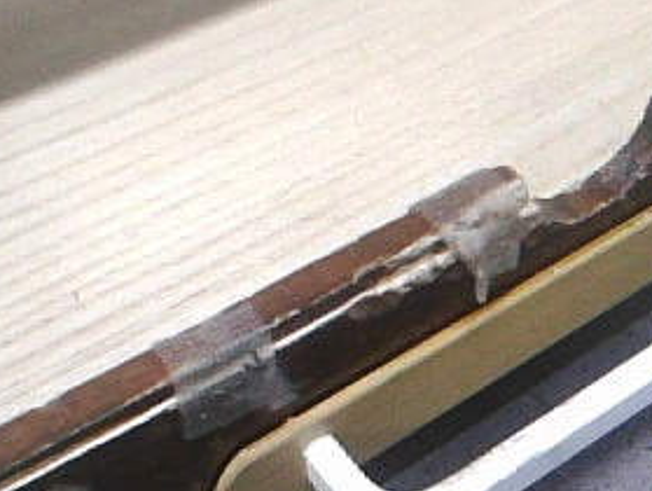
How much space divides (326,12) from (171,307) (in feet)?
0.44

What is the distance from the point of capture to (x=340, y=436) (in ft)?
0.70

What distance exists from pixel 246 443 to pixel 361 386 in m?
0.02

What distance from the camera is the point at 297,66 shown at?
38.0 cm

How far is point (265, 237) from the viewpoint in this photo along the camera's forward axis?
0.33 meters

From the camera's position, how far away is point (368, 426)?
0.22 metres

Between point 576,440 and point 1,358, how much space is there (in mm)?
155

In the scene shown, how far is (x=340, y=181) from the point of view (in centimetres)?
34.2

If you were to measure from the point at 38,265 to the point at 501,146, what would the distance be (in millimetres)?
136

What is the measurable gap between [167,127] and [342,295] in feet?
0.59

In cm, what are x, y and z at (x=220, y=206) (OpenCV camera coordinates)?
(-3.0, -1.1, 34.1)

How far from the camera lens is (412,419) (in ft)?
0.74

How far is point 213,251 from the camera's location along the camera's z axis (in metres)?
0.33

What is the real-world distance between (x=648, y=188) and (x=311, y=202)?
0.12m

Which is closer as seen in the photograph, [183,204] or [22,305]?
[22,305]

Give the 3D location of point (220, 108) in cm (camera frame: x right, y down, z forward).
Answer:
(-3.2, -4.2, 36.8)

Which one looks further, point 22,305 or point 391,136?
point 391,136

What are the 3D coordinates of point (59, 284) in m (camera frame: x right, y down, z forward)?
(-0.071, 0.011, 0.320)

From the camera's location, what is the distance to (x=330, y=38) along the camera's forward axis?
0.39 meters

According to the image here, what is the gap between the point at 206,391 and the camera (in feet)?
0.62
